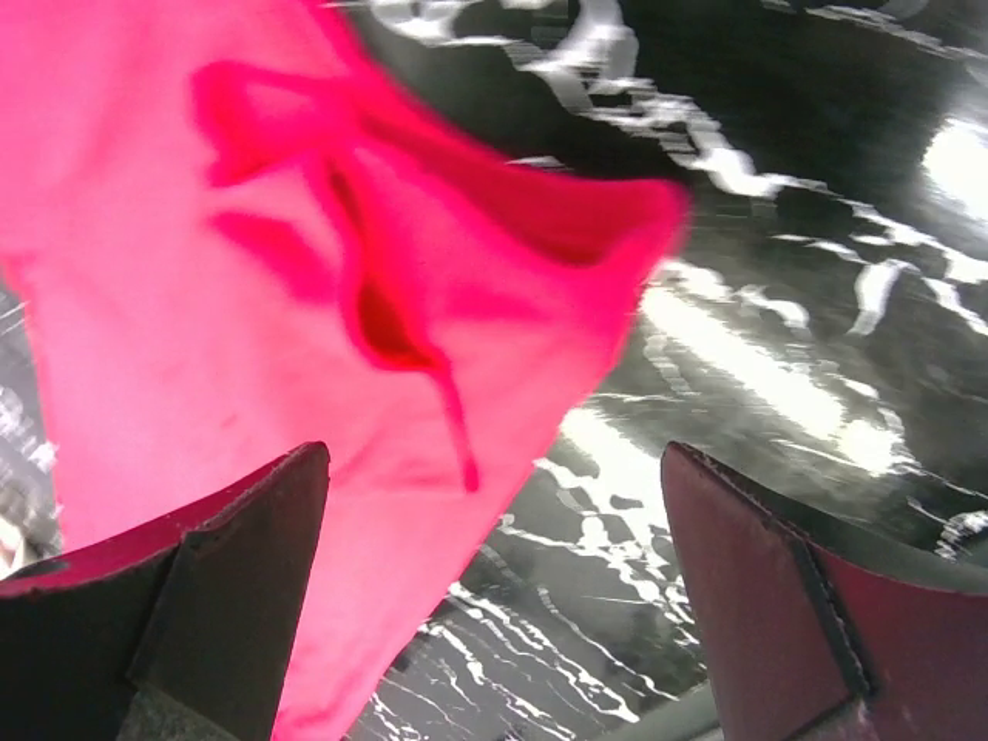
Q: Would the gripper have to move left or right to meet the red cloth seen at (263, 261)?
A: Left.
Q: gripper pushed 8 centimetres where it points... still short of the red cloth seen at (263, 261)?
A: Yes.
